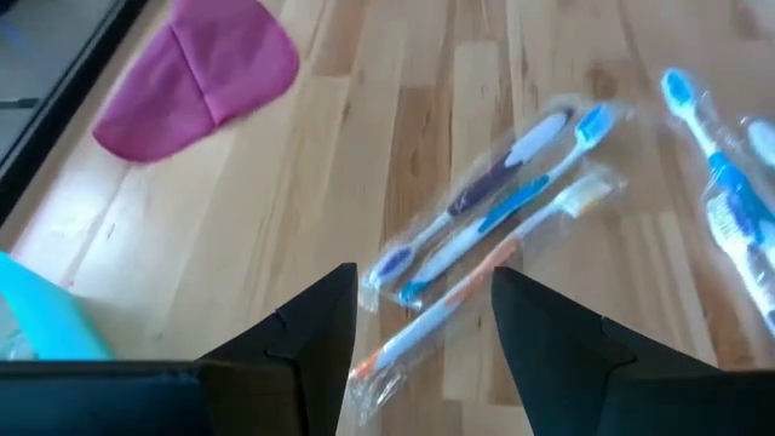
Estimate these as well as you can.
* **left or right the blue-and-white toothbrush @ (741, 218):** right
